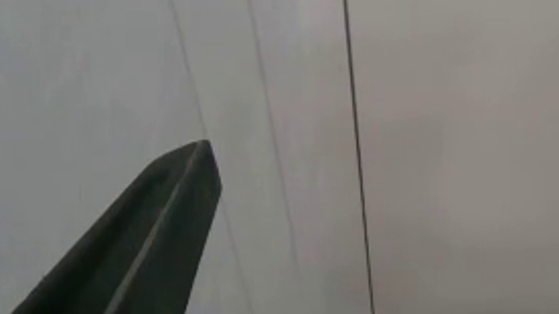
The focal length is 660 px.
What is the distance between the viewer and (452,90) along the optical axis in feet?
1.505

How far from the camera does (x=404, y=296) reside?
0.602 meters

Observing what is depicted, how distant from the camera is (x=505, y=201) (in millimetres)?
513

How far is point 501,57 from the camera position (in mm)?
437

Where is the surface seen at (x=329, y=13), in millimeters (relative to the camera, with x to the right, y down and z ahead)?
(34, -94, 439)

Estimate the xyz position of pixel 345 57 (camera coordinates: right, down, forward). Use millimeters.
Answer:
(47, -68, 457)

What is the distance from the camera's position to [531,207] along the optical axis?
20.19 inches

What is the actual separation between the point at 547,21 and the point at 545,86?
50mm

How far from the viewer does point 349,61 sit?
1.511 feet

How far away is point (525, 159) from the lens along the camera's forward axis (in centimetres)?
48.4

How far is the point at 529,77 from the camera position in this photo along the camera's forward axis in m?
0.443

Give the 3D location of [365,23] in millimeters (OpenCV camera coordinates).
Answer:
(58, -88, 438)

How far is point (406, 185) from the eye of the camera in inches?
20.43
